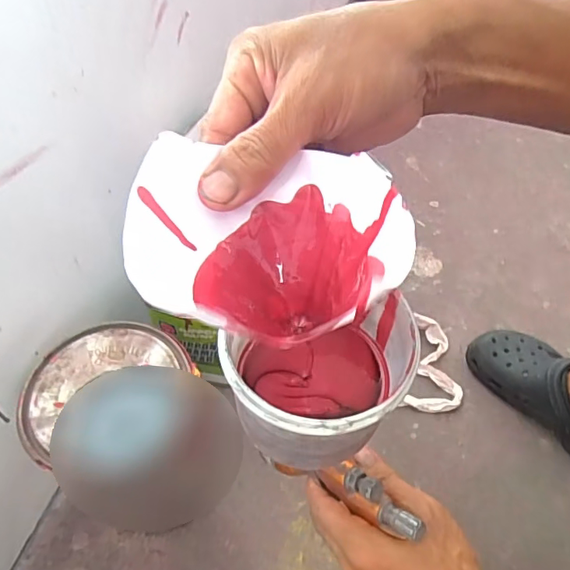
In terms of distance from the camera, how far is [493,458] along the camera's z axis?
2.153ft

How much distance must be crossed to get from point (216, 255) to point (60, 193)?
1.107 feet

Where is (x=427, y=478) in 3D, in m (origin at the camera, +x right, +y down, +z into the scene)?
(0.182, 0.248, 0.633)

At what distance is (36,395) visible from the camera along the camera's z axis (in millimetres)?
497

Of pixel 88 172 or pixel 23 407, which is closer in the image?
pixel 23 407

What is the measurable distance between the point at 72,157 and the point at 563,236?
2.671ft

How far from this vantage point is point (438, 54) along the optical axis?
251 mm

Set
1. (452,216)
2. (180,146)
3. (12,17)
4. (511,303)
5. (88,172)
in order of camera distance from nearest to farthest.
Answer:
1. (180,146)
2. (12,17)
3. (88,172)
4. (511,303)
5. (452,216)

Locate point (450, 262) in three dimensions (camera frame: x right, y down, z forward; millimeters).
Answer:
(284, -37, 864)

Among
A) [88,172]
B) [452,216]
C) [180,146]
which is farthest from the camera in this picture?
[452,216]

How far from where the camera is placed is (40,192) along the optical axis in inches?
19.20

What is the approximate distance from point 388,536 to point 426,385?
1.331 feet

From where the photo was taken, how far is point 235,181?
239 millimetres

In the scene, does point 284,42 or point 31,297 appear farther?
point 31,297

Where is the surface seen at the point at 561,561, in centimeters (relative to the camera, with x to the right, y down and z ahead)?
(33.4, 33.4, 58.3)

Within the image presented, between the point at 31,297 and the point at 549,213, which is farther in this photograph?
the point at 549,213

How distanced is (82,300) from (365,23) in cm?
45.7

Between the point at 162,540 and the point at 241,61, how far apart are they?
553 mm

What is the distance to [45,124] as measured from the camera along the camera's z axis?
0.471 metres

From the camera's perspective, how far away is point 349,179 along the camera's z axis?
0.749 ft

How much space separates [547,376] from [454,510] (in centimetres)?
21.1

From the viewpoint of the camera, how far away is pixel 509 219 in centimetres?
92.8

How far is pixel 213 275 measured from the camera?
245mm
